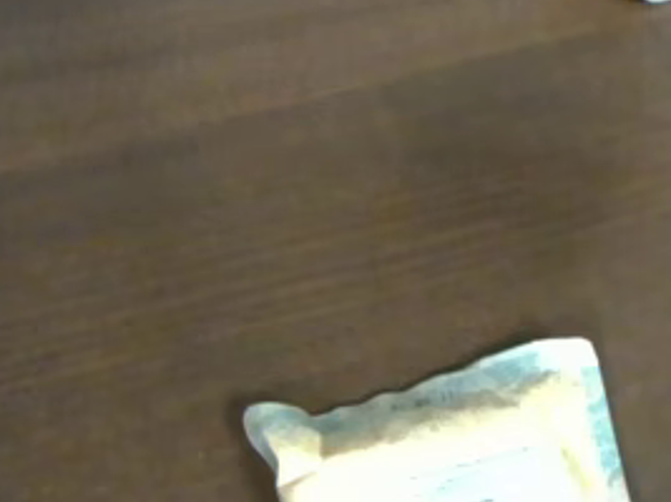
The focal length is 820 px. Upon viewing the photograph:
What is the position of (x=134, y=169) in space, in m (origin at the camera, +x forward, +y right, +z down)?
(0.398, -0.087, -0.036)

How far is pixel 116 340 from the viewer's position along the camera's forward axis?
14.68 inches

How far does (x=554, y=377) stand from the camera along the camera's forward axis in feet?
1.112

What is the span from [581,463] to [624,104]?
0.183 meters

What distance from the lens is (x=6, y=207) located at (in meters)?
0.395

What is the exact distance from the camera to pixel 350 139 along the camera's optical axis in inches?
15.62

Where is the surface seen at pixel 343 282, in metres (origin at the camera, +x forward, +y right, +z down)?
(0.374, 0.005, 0.014)

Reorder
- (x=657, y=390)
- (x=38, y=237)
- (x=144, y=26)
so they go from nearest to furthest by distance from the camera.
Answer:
1. (x=657, y=390)
2. (x=38, y=237)
3. (x=144, y=26)

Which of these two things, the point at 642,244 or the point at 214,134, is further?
the point at 214,134

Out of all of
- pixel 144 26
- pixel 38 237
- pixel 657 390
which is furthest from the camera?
pixel 144 26

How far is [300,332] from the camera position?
369 millimetres

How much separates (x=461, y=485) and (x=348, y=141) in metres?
0.169

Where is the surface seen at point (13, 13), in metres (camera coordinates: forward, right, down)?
(0.426, -0.145, -0.109)

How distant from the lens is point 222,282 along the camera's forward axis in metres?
0.378

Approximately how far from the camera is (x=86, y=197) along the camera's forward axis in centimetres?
39.5

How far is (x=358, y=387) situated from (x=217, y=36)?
0.184 meters

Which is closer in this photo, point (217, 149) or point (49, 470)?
point (49, 470)

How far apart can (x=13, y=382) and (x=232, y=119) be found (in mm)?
147

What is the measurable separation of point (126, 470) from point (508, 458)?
0.156 m

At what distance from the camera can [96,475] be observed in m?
0.355

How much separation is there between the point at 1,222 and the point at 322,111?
14.7 cm

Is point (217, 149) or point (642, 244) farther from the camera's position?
point (217, 149)

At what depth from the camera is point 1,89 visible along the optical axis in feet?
1.359
